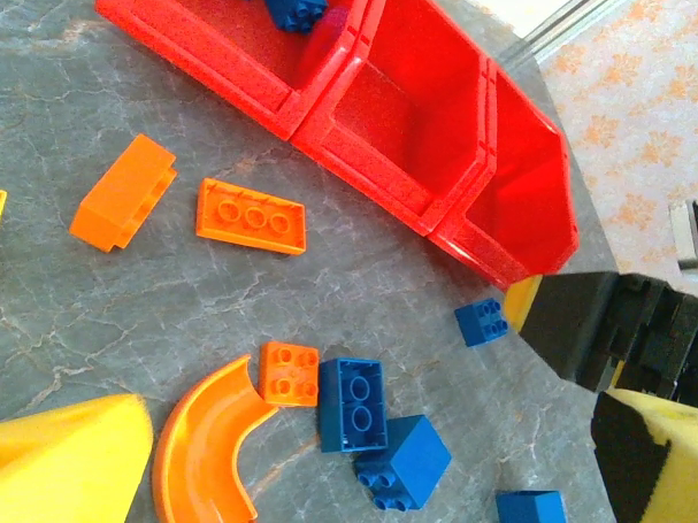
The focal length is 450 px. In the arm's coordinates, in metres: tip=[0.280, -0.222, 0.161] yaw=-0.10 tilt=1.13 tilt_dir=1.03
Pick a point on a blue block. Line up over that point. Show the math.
Blue block: pixel (351, 404)
Going straight down, the gripper lands at: (156, 456)
Error right in the picture: about 0.098 m
Error up in the picture: about 0.031 m
Picture right, in the arm's axes = (cos(yaw), sin(yaw)) = (cos(-0.10), sin(-0.10)) = (0.995, -0.100)
Picture up, in the arm's axes = (-sin(yaw), cos(yaw)) = (0.100, 0.995)
Move = error right * picture right + error up * picture up = 0.098 * (0.995, -0.100) + 0.031 * (0.100, 0.995) = (0.101, 0.021) m
Goal = tip + move = (0.280, -0.222) + (0.101, 0.021) = (0.381, -0.201) m
Distance to move = sqrt(0.101^2 + 0.021^2) = 0.103 m
Lined up before the move (within 0.02 m)? 0.103 >= 0.02, so no
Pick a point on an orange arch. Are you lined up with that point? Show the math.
Orange arch: pixel (207, 454)
Going straight down, the gripper lands at: (156, 456)
Error right in the picture: about 0.022 m
Error up in the picture: about 0.002 m
Picture right, in the arm's axes = (cos(yaw), sin(yaw)) = (cos(-0.10), sin(-0.10)) = (0.995, -0.100)
Picture up, in the arm's axes = (-sin(yaw), cos(yaw)) = (0.100, 0.995)
Move = error right * picture right + error up * picture up = 0.022 * (0.995, -0.100) + 0.002 * (0.100, 0.995) = (0.022, 0.000) m
Goal = tip + move = (0.280, -0.222) + (0.022, 0.000) = (0.302, -0.222) m
Distance to move = sqrt(0.022^2 + 0.000^2) = 0.022 m
Lined up (within 0.02 m)? 0.022 >= 0.02, so no
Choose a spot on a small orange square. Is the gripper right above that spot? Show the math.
Small orange square: pixel (288, 374)
Going straight down, the gripper lands at: (156, 456)
Error right in the picture: about 0.061 m
Error up in the picture: about 0.043 m
Picture right, in the arm's axes = (cos(yaw), sin(yaw)) = (cos(-0.10), sin(-0.10)) = (0.995, -0.100)
Picture up, in the arm's axes = (-sin(yaw), cos(yaw)) = (0.100, 0.995)
Move = error right * picture right + error up * picture up = 0.061 * (0.995, -0.100) + 0.043 * (0.100, 0.995) = (0.065, 0.037) m
Goal = tip + move = (0.280, -0.222) + (0.065, 0.037) = (0.345, -0.185) m
Distance to move = sqrt(0.065^2 + 0.037^2) = 0.075 m
Lined up (within 0.02 m)? 0.075 >= 0.02, so no
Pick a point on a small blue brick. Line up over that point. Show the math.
Small blue brick: pixel (482, 321)
Going straight down, the gripper lands at: (156, 456)
Error right in the picture: about 0.222 m
Error up in the picture: about 0.106 m
Picture right, in the arm's axes = (cos(yaw), sin(yaw)) = (cos(-0.10), sin(-0.10)) = (0.995, -0.100)
Picture up, in the arm's axes = (-sin(yaw), cos(yaw)) = (0.100, 0.995)
Move = error right * picture right + error up * picture up = 0.222 * (0.995, -0.100) + 0.106 * (0.100, 0.995) = (0.231, 0.083) m
Goal = tip + move = (0.280, -0.222) + (0.231, 0.083) = (0.511, -0.139) m
Distance to move = sqrt(0.231^2 + 0.083^2) = 0.245 m
Lined up before the move (within 0.02 m)? 0.245 >= 0.02, so no
